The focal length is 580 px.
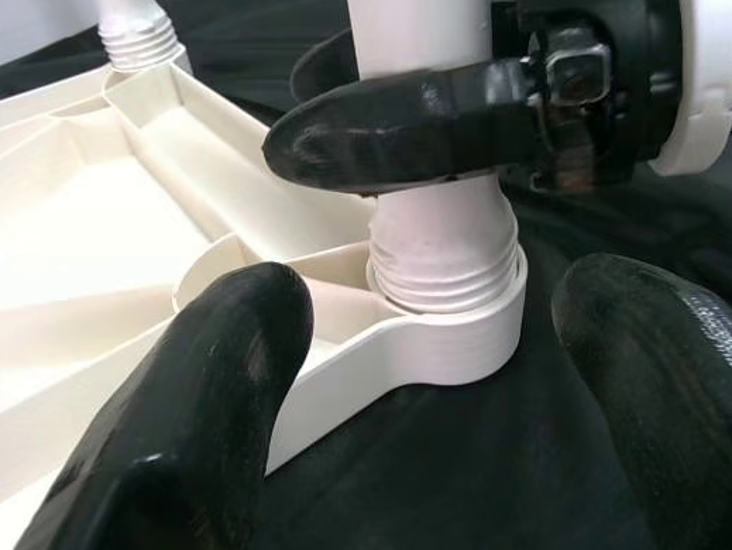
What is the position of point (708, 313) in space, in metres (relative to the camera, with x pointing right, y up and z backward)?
(0.041, -0.005, -0.067)

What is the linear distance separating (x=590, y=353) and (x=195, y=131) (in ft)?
0.770

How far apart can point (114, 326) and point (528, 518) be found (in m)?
0.117

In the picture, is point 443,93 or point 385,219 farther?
point 385,219

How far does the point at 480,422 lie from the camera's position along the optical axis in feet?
0.487

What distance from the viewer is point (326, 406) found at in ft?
0.447

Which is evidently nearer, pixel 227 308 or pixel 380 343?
pixel 227 308

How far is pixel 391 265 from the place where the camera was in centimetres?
13.0

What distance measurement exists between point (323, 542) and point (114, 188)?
0.578 feet

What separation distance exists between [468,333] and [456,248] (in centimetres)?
2.3

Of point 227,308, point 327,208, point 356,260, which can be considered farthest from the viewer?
point 327,208

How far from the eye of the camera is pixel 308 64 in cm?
17.6

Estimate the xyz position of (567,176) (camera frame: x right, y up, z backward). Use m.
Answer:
(0.046, 0.022, -0.127)

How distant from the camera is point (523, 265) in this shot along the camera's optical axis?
0.142 meters

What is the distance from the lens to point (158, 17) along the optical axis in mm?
285

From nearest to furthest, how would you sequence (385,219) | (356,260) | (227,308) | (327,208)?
(227,308)
(385,219)
(356,260)
(327,208)

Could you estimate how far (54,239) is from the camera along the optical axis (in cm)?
22.2

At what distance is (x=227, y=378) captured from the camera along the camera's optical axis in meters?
0.067

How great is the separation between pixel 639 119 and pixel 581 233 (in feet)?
0.297

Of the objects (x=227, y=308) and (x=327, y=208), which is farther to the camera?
(x=327, y=208)

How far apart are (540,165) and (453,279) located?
0.032 meters

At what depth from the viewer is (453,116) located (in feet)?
0.355

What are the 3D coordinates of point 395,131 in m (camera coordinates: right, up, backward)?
(0.006, 0.028, -0.110)
